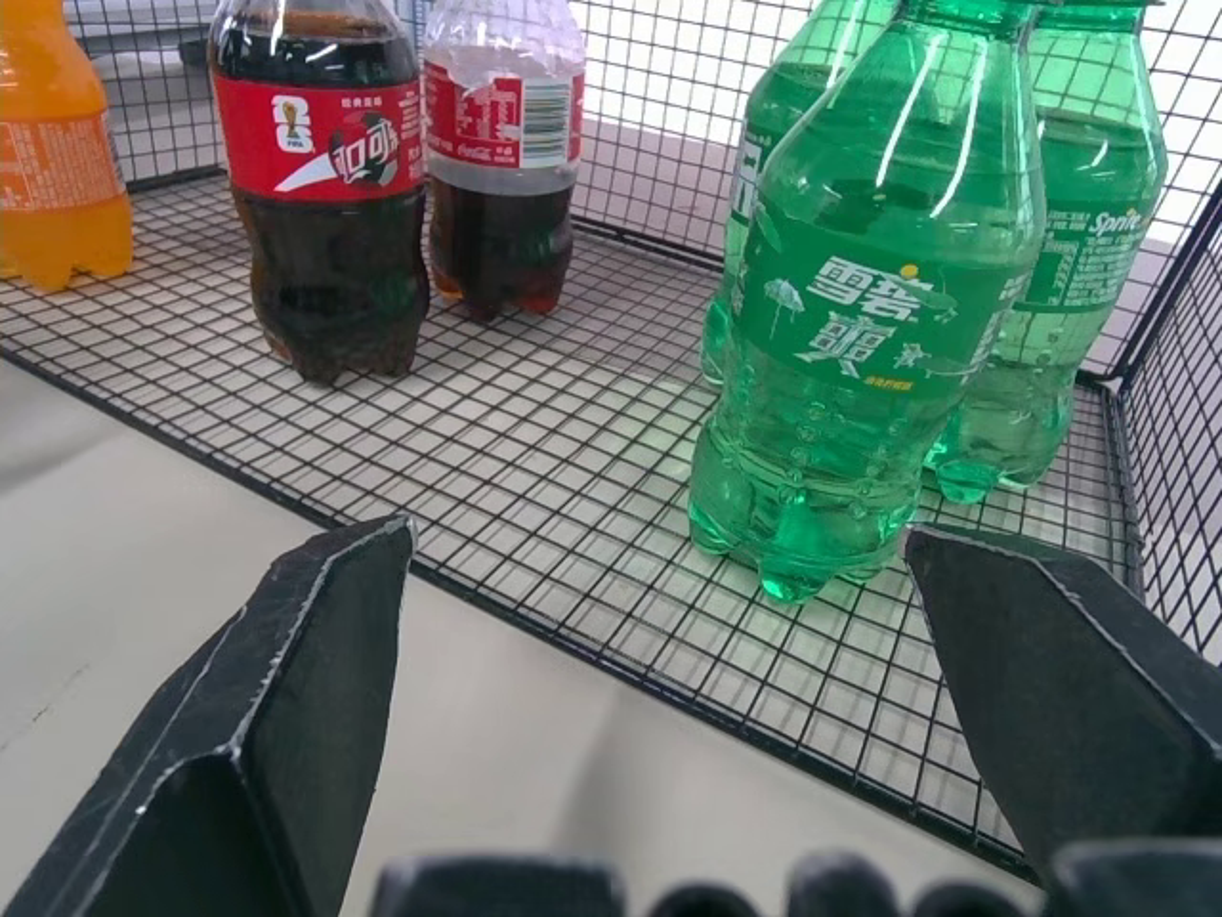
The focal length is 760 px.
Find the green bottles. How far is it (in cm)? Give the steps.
Pixel: (860, 325)
Endpoints: (743, 264), (1002, 324)
Apparent size = sqrt((1002 - 743)**2 + (324 - 264)**2) = 266 px
True size ~ 6.0 cm
Distance from the camera = focal length * true size / apparent size = 760 * 6.0 / 266 = 17.1 cm
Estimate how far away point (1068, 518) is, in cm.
27.4
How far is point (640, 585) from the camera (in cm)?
22.5
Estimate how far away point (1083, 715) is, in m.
0.069
